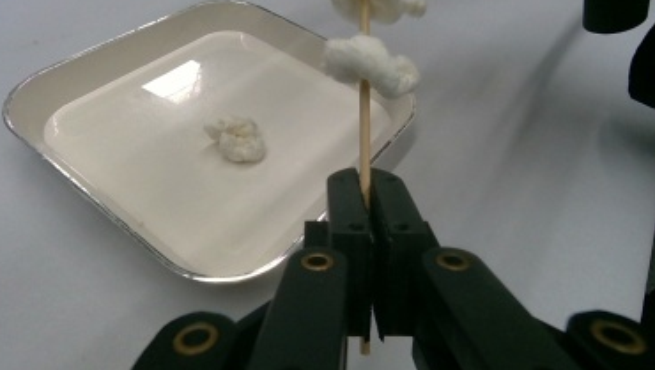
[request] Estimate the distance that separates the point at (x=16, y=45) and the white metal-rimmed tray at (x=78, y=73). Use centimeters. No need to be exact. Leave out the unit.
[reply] 7
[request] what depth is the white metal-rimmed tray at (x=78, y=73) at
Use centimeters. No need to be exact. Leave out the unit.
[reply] 19
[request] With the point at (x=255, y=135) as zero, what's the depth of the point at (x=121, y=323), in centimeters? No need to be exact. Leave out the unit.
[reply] -5
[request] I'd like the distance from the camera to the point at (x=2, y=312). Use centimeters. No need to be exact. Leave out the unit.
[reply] 13
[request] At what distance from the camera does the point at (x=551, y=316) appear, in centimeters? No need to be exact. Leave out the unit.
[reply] 15
